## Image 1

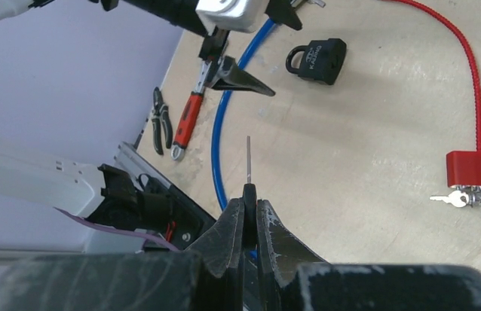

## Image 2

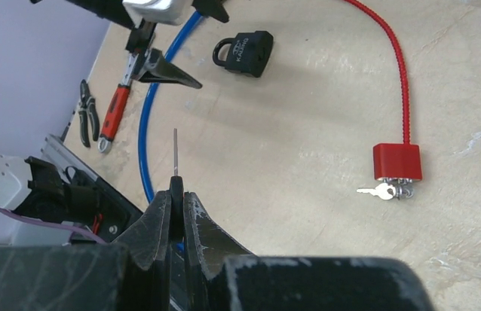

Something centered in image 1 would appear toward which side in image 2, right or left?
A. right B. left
B
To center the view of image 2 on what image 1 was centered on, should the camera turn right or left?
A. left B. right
A
